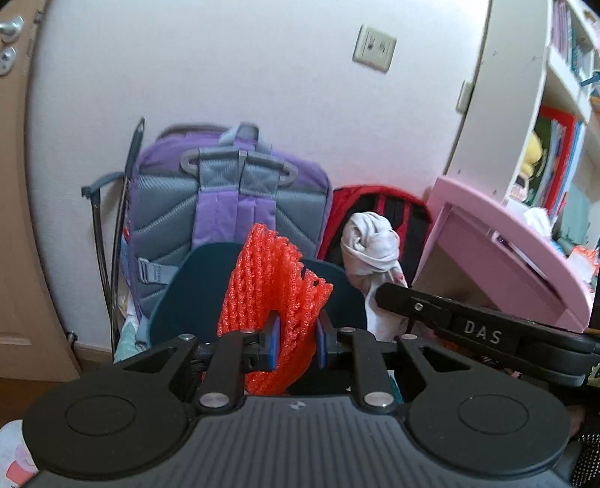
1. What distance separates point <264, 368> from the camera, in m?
0.101 m
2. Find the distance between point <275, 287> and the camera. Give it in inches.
5.8 in
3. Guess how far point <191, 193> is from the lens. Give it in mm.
339 mm
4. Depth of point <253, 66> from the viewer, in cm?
43.9 cm
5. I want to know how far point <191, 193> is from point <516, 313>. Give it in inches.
23.1 in
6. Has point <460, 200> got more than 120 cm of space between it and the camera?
No
